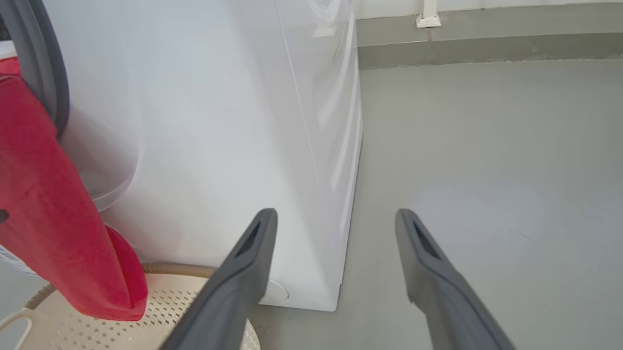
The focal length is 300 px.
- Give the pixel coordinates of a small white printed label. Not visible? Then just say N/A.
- N/A
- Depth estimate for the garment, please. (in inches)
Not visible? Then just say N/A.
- roughly 8.8 inches
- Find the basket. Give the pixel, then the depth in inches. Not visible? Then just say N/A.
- (90, 344), 15.9 inches
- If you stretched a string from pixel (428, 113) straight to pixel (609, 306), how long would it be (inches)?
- roughly 18.1 inches
